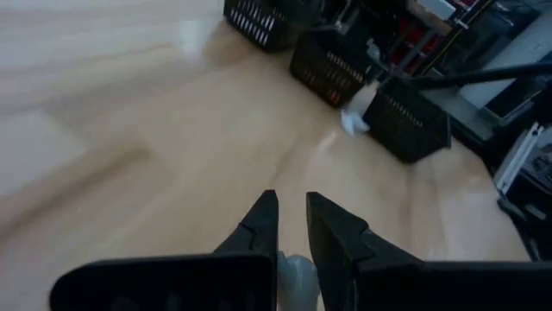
**depth from camera for the trays at pixel column 398, row 123
Tell me briefly.**
It's roughly 33.9 centimeters from the lens.

**depth from camera for the point at column 194, row 128
Tell me briefly.**
It's roughly 21.5 centimeters from the lens.

**depth from camera for the small white Halloween decoration at pixel column 293, row 272
Tell me briefly.**
It's roughly 9.4 centimeters from the lens.

**depth from camera for the point at column 94, row 219
Tell me briefly.**
It's roughly 13.7 centimeters from the lens.

**depth from camera for the point at column 157, row 136
Tell me briefly.**
It's roughly 19.2 centimeters from the lens.

**depth from camera for the point at column 162, row 67
Tell me briefly.**
It's roughly 24.8 centimeters from the lens.

**Please report the distance between the lens and the point at column 506, row 231. Tell me briefly.**
I'd say 38.0 centimeters.

**Using depth, how far is the point at column 94, row 219 from the trays at pixel column 398, row 123? Tell me briefly.**
Roughly 32.0 centimeters.

